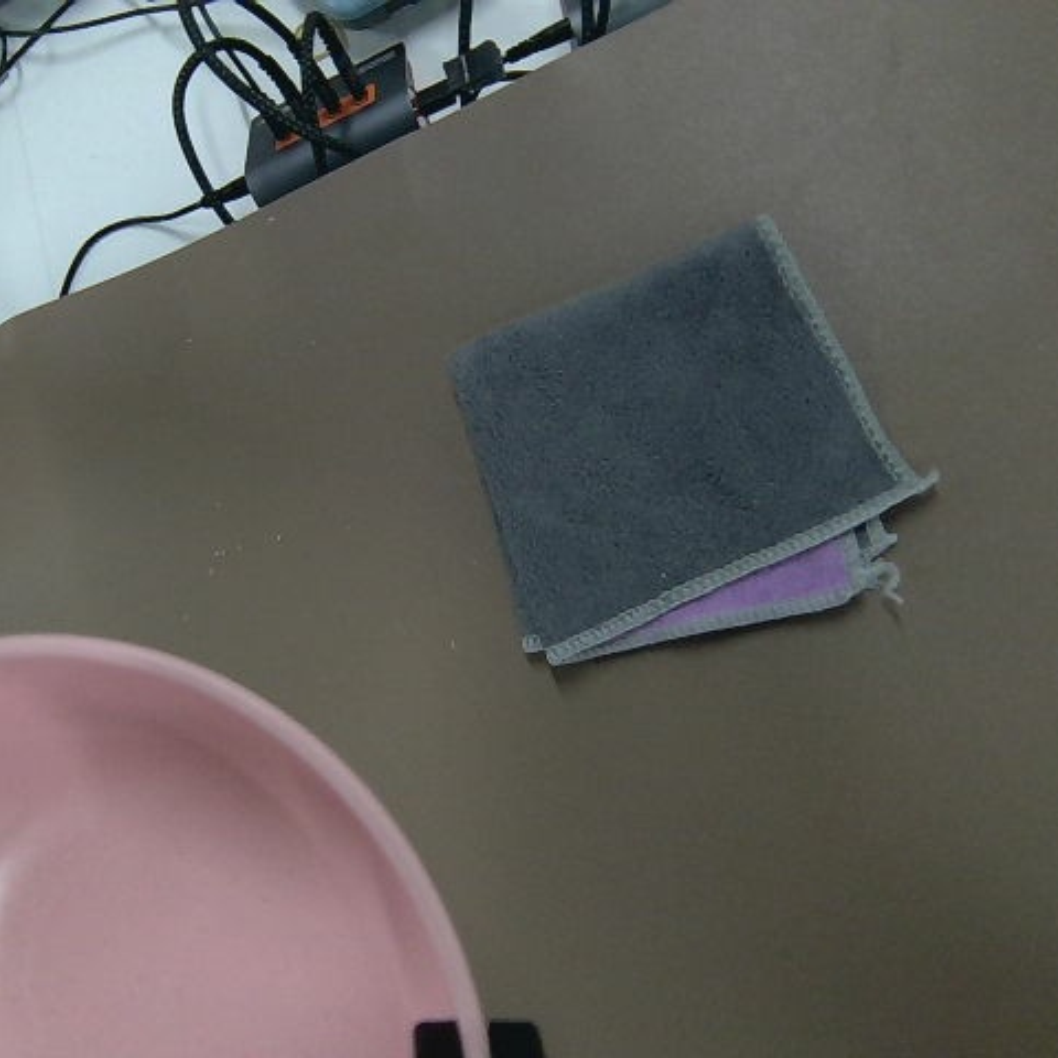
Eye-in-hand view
(1) How wide is the grey cloth at (x=677, y=435) from the gripper's point of view?
Solution: 12.5 cm
(2) depth from camera for the grey cloth at (x=677, y=435)
Solution: 34.4 cm
